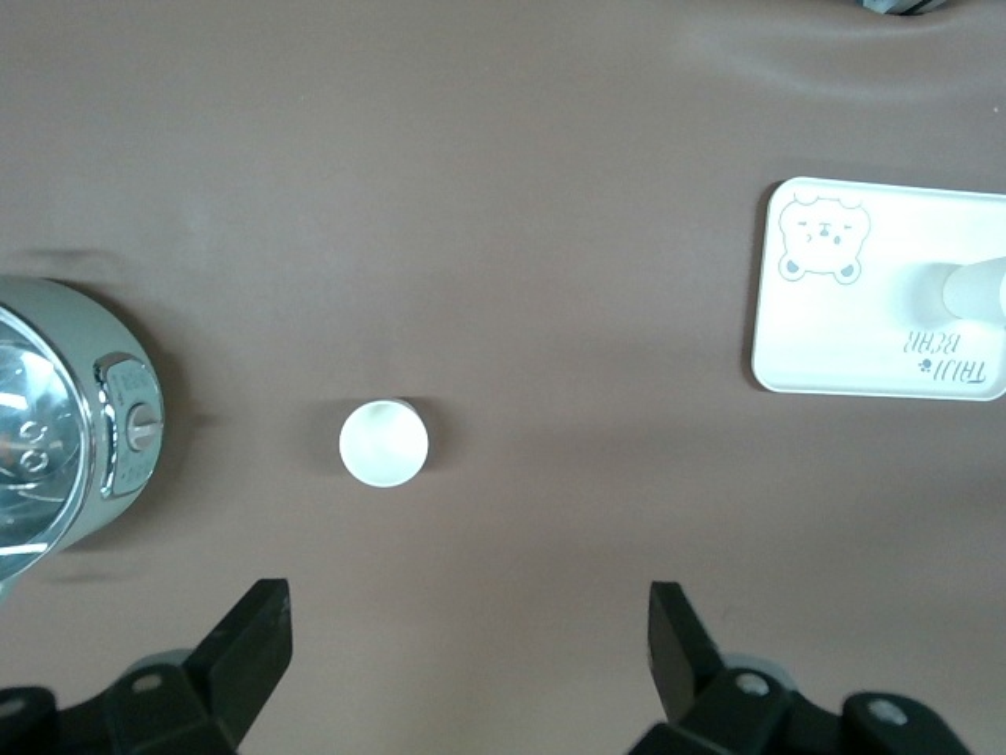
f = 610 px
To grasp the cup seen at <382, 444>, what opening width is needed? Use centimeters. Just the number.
8.0

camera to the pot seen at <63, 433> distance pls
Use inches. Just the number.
20.4

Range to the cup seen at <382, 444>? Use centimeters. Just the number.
53.9

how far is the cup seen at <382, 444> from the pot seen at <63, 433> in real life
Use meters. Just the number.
0.271

